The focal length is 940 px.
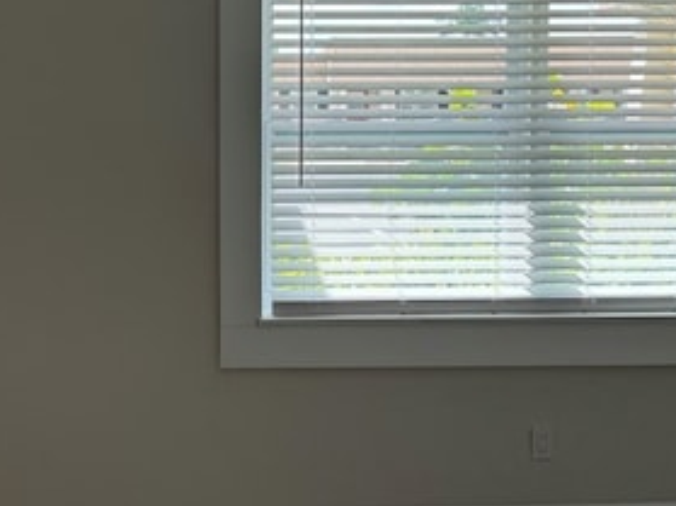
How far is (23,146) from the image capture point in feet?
9.00

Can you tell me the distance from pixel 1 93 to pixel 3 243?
18.1 inches

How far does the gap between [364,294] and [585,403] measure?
2.61 ft

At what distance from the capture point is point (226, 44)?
9.08ft

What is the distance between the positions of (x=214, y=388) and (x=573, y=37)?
156 centimetres

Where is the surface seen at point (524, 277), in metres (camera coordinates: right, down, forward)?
(0.58, 0.07, 3.07)

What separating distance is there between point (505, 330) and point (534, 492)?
1.78ft

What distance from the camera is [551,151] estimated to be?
3.00 metres

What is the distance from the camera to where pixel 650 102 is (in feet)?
9.90

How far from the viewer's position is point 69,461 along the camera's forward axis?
2.93 meters

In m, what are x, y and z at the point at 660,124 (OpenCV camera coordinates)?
(1.00, -0.41, 3.03)

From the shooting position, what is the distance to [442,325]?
3.03 metres

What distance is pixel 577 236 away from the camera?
307 cm

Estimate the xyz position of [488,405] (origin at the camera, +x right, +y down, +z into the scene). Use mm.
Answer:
(468, 476, 3109)

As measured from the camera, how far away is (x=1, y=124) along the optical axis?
2719 mm

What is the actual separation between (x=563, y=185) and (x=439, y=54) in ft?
1.88

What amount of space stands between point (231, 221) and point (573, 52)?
1.19 metres

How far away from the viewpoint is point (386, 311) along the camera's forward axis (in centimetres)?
301
